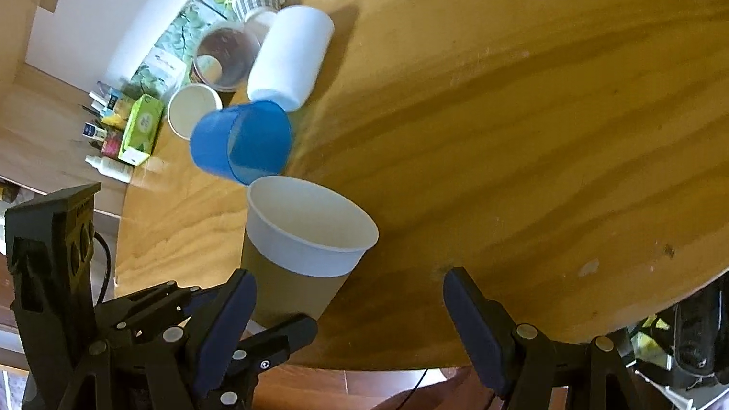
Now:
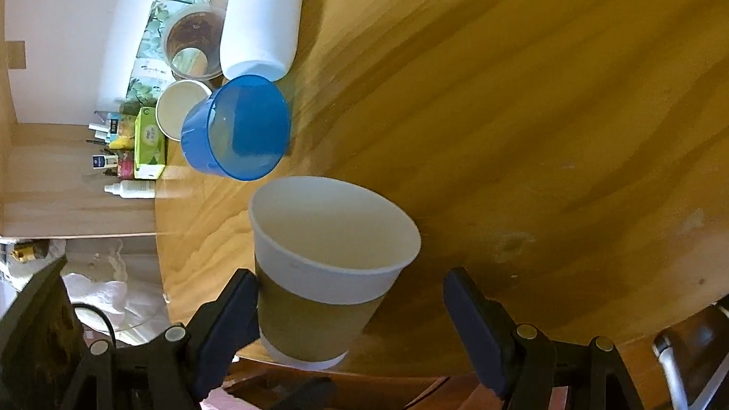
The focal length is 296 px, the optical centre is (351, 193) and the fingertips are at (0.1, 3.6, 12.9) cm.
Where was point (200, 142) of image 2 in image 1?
[216, 142]
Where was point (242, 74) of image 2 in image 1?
[263, 99]
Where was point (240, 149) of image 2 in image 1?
[238, 160]
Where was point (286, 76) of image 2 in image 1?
[298, 110]
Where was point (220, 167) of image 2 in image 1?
[231, 170]
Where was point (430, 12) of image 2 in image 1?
[424, 92]
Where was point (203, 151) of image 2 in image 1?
[213, 153]
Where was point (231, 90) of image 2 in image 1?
[250, 110]
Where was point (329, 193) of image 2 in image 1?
[317, 195]
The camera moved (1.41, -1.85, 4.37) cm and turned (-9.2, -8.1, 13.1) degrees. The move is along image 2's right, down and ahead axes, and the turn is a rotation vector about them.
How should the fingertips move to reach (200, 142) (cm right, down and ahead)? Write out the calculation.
In image 1: (216, 142)
Lens distortion: noticeable, but triangulation still works here
Corrected for the turn = (216, 142) rotated by (9.2, 8.1, -13.1) degrees = (247, 123)
Disparity in x = 247 - 200 = 47 px
Pixels from centre = 247 - 351 = -104 px
Depth = (focal length * move right - pixels from centre * move ahead) / disparity = (296 * 1.41 - (-104) * 4.37) / 47 = (417.36 - (-454.48)) / 47 = 871.84 / 47 = 18.5 cm
Right of the camera: about -10.5 cm
Down from the camera: about -3.6 cm
From the fingertips = (right, down, depth) - fingertips = (-10.5, -3.6, 18.5) - (0.1, 3.6, 12.9) = (-10.6, -7.2, 5.6) cm
Is that point where the fingertips would close? no
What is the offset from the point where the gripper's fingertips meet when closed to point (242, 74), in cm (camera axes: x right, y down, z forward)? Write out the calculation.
In image 1: (263, 99)
Lens distortion: too large to triangulate
Depth by eye: about 18.5 cm
Right of the camera: about -7.6 cm
Down from the camera: about -8.3 cm
From the fingertips = (right, down, depth) - fingertips = (-7.6, -8.3, 18.5) - (0.1, 3.6, 12.9) = (-7.7, -11.9, 5.6) cm
Is that point where the fingertips would close? no
